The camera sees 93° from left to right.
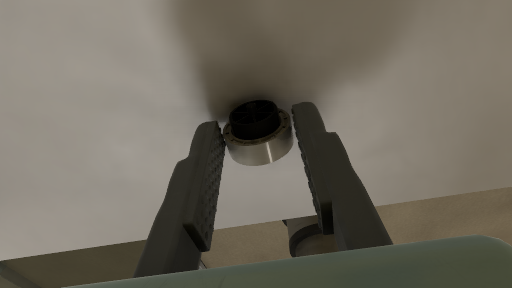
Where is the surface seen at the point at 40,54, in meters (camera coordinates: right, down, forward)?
(-0.103, -0.043, 0.117)

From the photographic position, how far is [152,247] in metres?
0.07

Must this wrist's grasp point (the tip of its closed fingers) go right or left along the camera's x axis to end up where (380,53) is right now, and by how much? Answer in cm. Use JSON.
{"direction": "right", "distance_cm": 5.9}

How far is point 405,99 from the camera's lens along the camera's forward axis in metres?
0.13

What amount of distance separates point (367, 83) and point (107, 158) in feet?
0.52

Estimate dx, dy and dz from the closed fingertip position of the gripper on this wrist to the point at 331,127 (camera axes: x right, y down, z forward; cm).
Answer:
(4.4, 0.8, 0.9)

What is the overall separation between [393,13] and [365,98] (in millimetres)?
41

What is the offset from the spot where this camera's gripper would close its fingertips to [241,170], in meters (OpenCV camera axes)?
(-0.010, 0.035, 0.028)

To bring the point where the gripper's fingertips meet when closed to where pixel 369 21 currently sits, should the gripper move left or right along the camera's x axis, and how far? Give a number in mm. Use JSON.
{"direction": "right", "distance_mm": 50}

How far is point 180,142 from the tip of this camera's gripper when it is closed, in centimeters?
5.1

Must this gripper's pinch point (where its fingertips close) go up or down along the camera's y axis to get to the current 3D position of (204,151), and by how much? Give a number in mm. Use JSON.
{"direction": "down", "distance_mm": 20}

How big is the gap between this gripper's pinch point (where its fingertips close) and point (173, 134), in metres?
0.05

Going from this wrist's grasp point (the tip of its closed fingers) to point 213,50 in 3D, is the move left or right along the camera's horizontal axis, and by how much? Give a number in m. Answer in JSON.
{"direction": "left", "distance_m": 0.021}

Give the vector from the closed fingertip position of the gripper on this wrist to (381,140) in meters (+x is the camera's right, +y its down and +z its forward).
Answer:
(0.076, 0.015, 0.015)

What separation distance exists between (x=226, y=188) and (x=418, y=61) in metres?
0.13

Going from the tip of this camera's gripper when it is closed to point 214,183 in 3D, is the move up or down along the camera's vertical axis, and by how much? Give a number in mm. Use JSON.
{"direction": "down", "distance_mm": 33}

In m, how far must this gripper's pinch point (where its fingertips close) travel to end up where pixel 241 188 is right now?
0.06

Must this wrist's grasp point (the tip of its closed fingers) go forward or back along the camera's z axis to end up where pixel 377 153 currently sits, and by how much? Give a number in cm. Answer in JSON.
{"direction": "forward", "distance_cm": 2.1}

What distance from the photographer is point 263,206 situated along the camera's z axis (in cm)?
18.4

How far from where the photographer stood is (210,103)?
13.3cm
